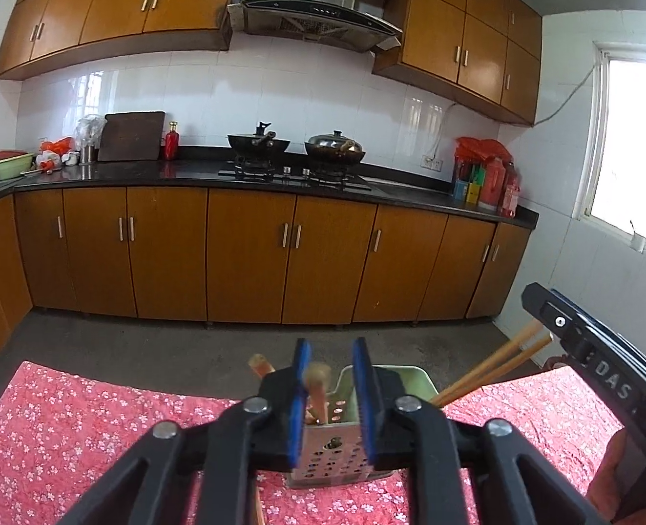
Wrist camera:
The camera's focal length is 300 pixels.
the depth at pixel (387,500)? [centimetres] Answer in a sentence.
The camera's distance to pixel (387,500) comes out to 25.4 centimetres.
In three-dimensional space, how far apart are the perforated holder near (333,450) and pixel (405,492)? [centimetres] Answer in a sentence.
The straight-line distance between the perforated holder near (333,450) and pixel (405,492) is 14.0 centimetres.
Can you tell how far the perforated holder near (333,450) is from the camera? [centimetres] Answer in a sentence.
The perforated holder near (333,450) appears at a camera distance of 22.7 centimetres.
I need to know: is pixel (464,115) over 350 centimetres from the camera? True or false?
False.
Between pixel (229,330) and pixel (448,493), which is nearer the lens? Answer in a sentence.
Of pixel (448,493) and pixel (229,330), the shallower in depth is pixel (448,493).
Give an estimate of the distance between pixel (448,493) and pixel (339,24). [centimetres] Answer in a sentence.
Taking depth into account, pixel (448,493) and pixel (339,24) are 161.3 centimetres apart.
